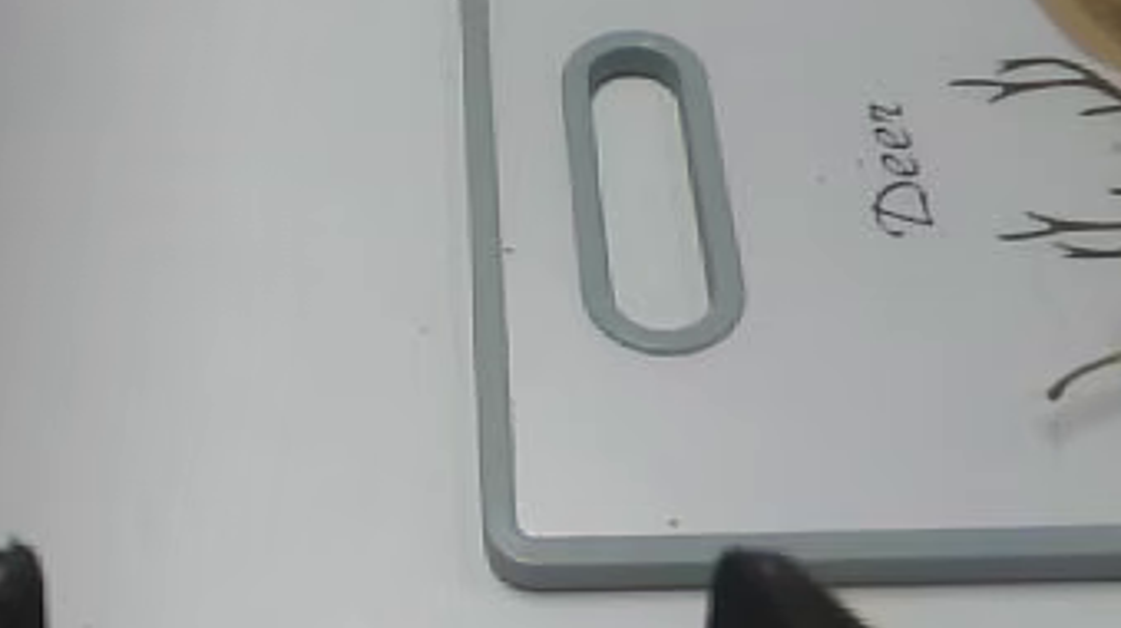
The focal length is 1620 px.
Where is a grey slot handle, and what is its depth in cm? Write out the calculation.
Pixel: (613, 57)
Edge pixels: (572, 204), (726, 182)
Size in the image = √((726 − 572)² + (204 − 182)²) = 156 px
True size ≈ 4.0 cm
Depth = focal length × true size ÷ size in the image = 1620 × 4.0 ÷ 156 = 41.5 cm
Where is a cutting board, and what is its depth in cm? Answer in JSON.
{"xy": [775, 322], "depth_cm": 39.4}
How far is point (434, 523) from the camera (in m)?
0.371
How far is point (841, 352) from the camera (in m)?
0.386
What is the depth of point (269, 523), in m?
0.373
